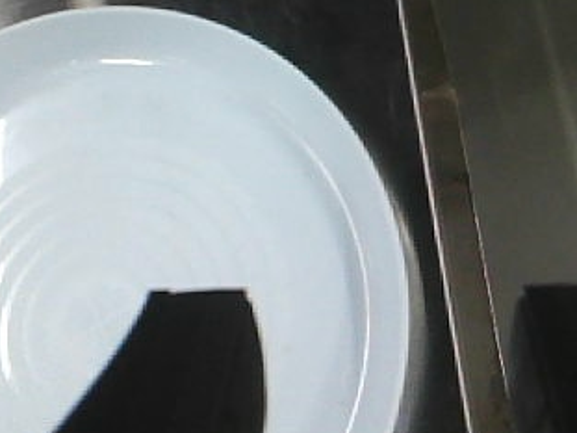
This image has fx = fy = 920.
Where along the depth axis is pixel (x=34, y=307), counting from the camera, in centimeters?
28 centimeters.
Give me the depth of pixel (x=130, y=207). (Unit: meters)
0.28 meters.
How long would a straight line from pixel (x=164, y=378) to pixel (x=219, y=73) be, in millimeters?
190 millimeters.
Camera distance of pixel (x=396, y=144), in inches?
10 inches.
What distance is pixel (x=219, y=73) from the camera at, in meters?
0.28 meters.
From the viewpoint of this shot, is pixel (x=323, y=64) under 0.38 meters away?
Yes.
